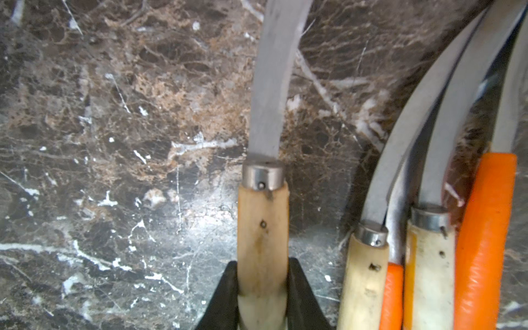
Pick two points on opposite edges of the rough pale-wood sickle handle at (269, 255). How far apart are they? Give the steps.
Physical span ~ 2.0 cm
Edge pixels: (237, 255), (287, 256)
Span in pixels = sqrt((287 - 237)**2 + (256 - 255)**2) = 50 px
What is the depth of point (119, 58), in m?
0.110
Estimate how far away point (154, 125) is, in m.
0.116
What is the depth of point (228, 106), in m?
0.111
